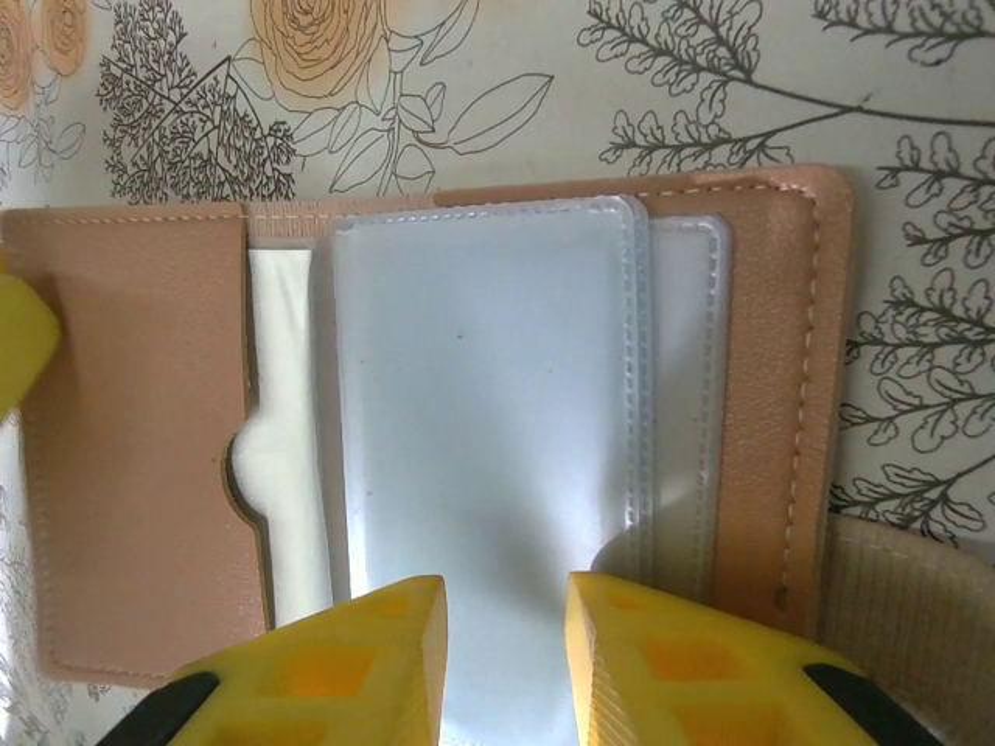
How far is the brown card holder seen at (x=146, y=547) from the end of the gripper fingers?
=> ~0.089 metres
